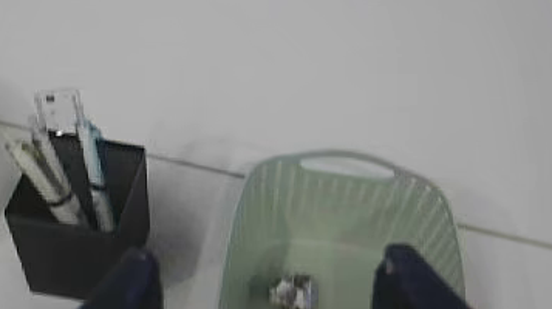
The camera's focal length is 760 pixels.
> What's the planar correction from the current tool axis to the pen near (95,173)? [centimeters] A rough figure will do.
In the gripper's frame, pointing the fingers straight at the pen near (95,173) calls for a shift of 10 cm left and 17 cm down.
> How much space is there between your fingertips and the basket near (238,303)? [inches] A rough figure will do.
The gap between the jaw tips and the basket near (238,303) is about 17 in.
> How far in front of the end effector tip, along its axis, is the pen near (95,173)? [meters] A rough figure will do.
To be level with the pen near (95,173), the gripper must still advance 0.33 m.
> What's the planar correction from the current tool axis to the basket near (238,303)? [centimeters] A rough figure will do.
In the tool frame, pointing the fingers straight at the basket near (238,303) calls for a shift of 1 cm left and 28 cm down.
